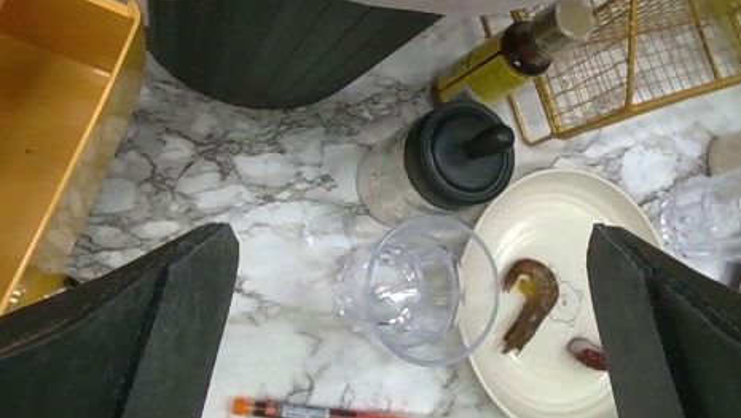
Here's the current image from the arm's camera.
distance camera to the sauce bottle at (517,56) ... 387 mm
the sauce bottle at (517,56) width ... 34 mm
